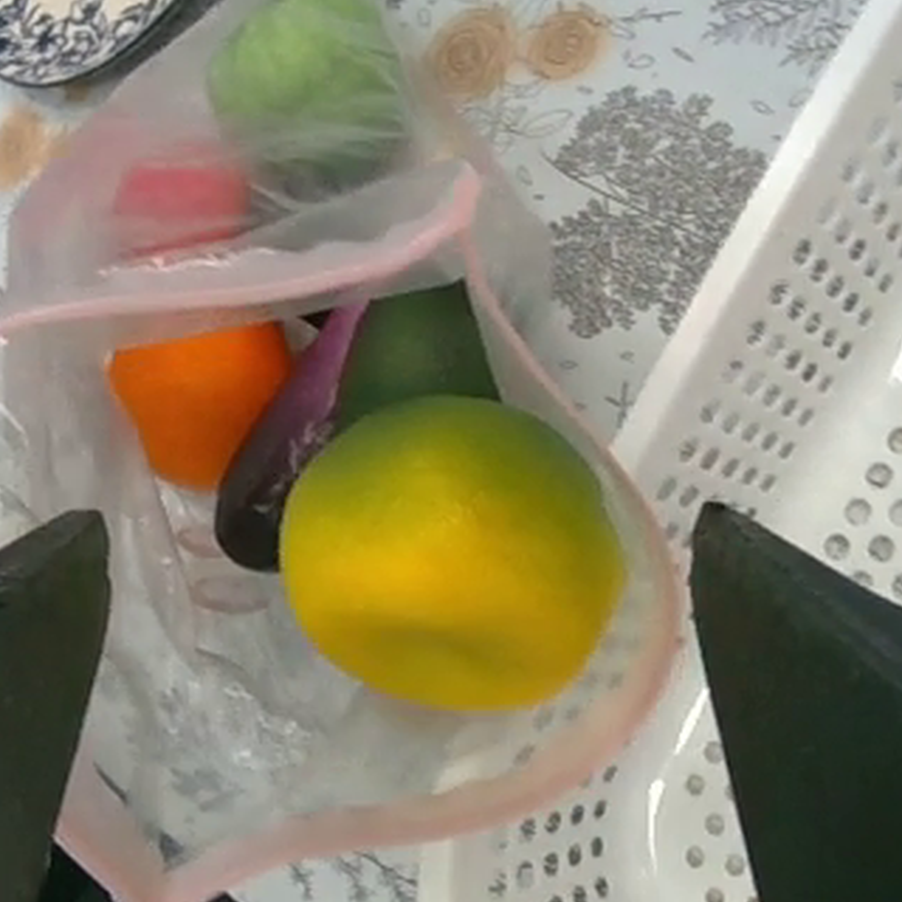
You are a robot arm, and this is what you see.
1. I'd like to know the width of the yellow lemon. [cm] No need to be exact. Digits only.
7
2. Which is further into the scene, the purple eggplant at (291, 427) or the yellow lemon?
purple eggplant
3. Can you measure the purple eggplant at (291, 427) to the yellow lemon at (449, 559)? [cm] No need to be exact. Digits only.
17
